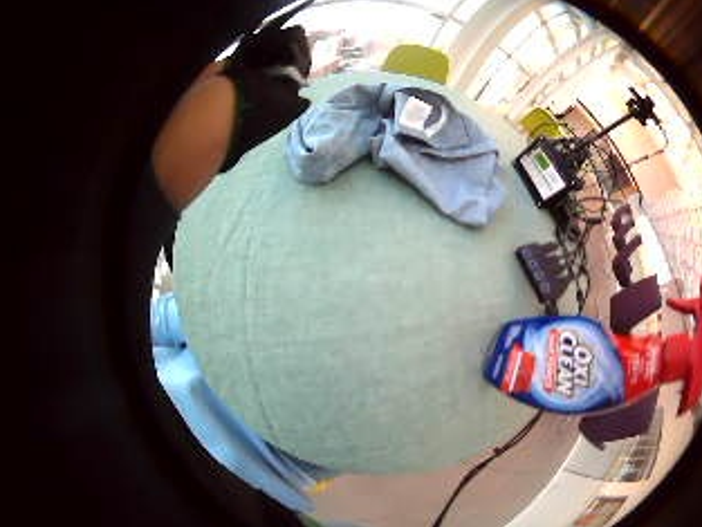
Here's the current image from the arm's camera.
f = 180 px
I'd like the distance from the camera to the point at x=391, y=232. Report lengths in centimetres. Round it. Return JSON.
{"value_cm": 19}
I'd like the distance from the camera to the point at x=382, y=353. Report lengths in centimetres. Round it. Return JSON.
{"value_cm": 16}
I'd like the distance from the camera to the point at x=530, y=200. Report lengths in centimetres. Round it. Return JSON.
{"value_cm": 22}
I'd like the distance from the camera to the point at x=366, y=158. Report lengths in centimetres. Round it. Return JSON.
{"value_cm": 23}
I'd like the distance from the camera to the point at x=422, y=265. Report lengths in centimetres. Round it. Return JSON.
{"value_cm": 18}
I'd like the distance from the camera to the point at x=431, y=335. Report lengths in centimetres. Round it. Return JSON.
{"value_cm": 16}
